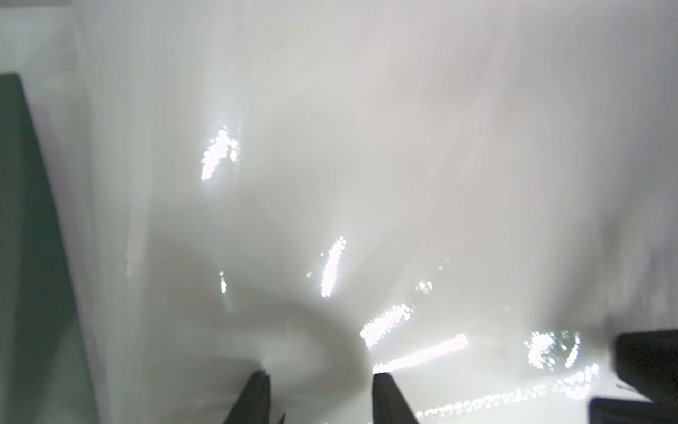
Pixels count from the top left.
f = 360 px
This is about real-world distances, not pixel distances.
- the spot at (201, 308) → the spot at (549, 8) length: 13.5 centimetres
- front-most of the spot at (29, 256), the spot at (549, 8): The spot at (29, 256)
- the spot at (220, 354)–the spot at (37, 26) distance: 9.1 centimetres
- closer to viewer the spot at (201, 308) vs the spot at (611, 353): The spot at (201, 308)
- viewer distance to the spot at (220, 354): 9.5 centimetres
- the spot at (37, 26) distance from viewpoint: 8.1 centimetres
